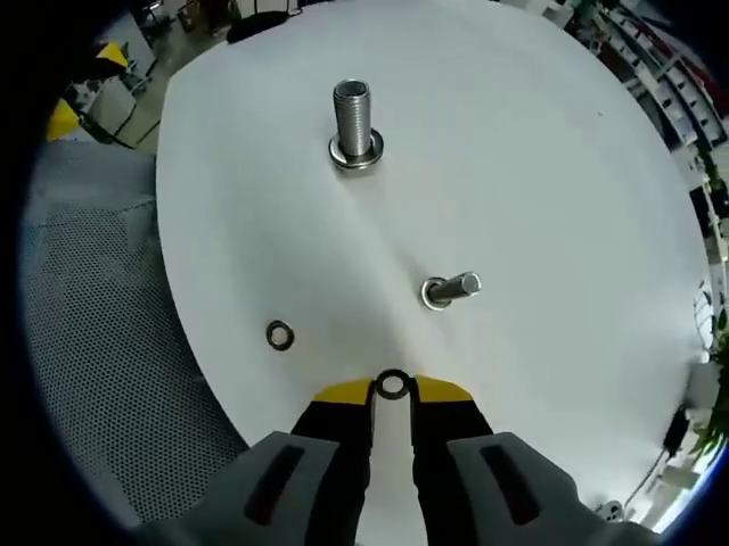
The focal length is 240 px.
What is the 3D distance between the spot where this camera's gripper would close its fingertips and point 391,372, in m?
0.006

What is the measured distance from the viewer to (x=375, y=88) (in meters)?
0.174

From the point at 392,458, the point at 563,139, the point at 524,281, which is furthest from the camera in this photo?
the point at 563,139

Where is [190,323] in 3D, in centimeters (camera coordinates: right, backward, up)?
(-14.5, -13.7, -3.8)

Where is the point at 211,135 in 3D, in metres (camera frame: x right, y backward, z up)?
(-0.166, -0.162, 0.134)

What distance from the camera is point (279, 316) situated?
5.59 inches

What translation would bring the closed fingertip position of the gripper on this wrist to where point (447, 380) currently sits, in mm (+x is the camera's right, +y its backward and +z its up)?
(30, -13, -14)

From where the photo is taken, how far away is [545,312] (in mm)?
150

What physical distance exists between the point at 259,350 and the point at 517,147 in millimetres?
264

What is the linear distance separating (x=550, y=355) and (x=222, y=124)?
35.6 centimetres

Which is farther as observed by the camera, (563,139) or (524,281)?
(563,139)

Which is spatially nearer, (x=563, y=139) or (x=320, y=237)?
(x=320, y=237)

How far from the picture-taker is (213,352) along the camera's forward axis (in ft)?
0.443

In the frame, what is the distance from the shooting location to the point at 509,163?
168 millimetres

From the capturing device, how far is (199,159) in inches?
6.21

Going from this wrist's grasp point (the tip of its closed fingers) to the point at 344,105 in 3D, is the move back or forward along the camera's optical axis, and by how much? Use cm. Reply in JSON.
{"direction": "back", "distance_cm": 2.9}

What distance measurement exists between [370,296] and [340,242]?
3.9 cm

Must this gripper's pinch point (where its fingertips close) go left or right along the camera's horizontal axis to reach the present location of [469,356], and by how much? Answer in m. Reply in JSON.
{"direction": "right", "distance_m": 0.046}

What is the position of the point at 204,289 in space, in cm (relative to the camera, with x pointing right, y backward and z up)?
(-13.0, -14.1, -1.2)

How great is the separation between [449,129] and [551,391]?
0.232 metres

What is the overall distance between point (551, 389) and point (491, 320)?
0.291ft

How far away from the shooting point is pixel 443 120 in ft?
0.561

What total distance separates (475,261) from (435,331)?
0.054 meters

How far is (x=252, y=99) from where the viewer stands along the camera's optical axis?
0.557 feet

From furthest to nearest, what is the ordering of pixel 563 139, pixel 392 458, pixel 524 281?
pixel 563 139
pixel 524 281
pixel 392 458

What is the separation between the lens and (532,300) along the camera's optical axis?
0.151 m

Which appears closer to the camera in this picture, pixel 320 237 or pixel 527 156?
pixel 320 237
